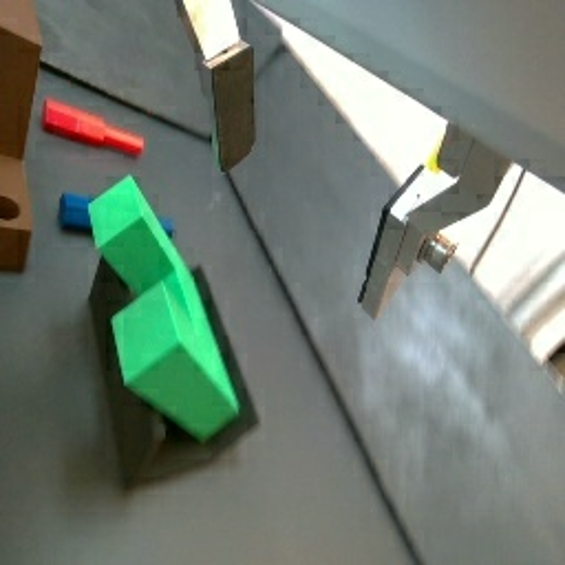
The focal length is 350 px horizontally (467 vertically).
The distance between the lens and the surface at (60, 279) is 25.9 cm.
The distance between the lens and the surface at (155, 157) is 44.0 cm.
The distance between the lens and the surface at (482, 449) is 33.5 cm.
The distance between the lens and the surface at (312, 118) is 55.3 cm.
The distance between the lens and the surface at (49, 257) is 26.4 cm.
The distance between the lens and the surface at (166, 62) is 49.7 cm.
